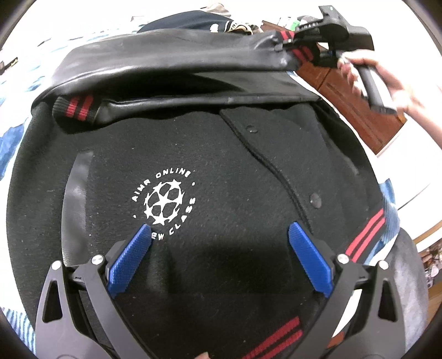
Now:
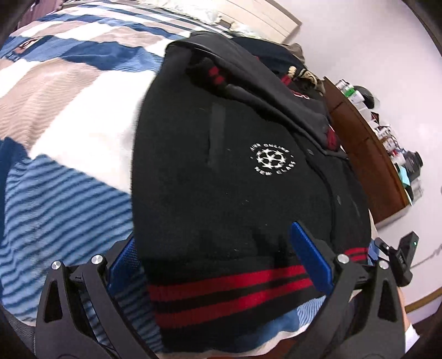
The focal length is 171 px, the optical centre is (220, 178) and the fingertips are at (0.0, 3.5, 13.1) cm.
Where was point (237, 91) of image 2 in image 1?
[111, 111]
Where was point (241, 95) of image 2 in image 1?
[118, 112]
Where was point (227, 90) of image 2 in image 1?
[99, 118]
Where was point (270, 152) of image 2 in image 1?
[164, 187]
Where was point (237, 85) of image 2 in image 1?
[107, 103]
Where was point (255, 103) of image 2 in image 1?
[140, 111]
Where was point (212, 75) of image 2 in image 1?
[73, 113]
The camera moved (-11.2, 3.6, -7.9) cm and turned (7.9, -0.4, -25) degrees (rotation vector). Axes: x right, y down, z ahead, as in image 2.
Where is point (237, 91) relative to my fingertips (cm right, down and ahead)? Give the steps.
Same point in image 1: (111, 111)
Lens distortion: too large to triangulate
Depth by eye ≈ 23.4 cm
Right of the camera ≈ 2.6 cm
Down from the camera ≈ -13.1 cm
Offset = (right, down, depth) - fingertips = (2.6, -13.1, 23.4) - (0.0, 3.5, 13.1) = (2.6, -16.6, 10.3) cm
Would the fingertips close on that exact spot? no
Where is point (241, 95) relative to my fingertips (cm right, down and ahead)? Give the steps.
Same point in image 1: (118, 112)
Lens distortion: too large to triangulate
Depth by eye ≈ 23.9 cm
Right of the camera ≈ 3.2 cm
Down from the camera ≈ -12.7 cm
Offset = (right, down, depth) - fingertips = (3.2, -12.7, 23.9) - (0.0, 3.5, 13.1) = (3.2, -16.2, 10.8) cm
Would the fingertips close on that exact spot? no
